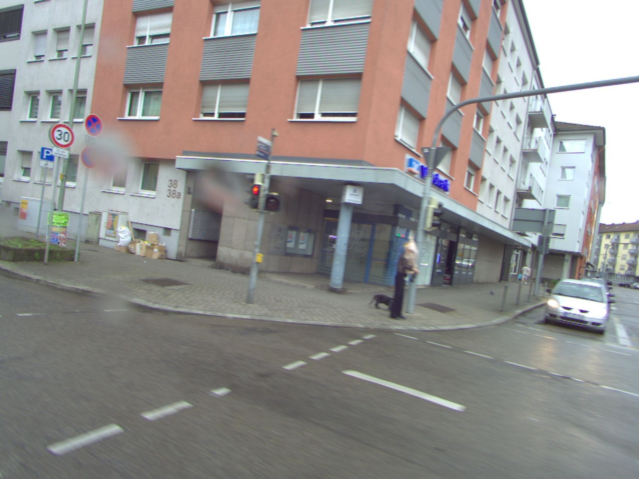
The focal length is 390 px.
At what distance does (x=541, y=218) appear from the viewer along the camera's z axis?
78.2ft

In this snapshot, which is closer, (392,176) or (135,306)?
(135,306)

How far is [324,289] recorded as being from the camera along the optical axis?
39.3ft

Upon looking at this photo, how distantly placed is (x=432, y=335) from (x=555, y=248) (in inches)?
1567

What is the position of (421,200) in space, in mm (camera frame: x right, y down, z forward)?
(3064, -1128, 12046)

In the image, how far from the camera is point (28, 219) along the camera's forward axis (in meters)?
17.2

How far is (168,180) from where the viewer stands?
1469 cm

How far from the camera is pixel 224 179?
561 inches

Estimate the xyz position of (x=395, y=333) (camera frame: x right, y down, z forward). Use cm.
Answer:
(170, 205, 892)

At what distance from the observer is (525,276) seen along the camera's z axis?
34751 mm

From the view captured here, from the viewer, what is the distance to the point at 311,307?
9.99m

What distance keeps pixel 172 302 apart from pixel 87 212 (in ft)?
34.4

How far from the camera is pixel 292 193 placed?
1411cm

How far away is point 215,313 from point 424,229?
5.72 metres

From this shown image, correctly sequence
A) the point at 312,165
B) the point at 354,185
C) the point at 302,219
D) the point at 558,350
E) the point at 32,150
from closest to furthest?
the point at 558,350 < the point at 354,185 < the point at 312,165 < the point at 302,219 < the point at 32,150

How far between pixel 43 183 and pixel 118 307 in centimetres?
1410

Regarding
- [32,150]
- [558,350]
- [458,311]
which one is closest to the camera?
[558,350]

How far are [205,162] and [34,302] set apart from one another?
706cm

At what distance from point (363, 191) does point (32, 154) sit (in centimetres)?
1644

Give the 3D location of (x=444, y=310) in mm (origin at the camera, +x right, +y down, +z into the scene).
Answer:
(4054, 2231, 12842)

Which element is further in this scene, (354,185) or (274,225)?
(274,225)

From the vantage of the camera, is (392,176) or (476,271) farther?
(476,271)

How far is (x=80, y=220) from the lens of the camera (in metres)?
16.7
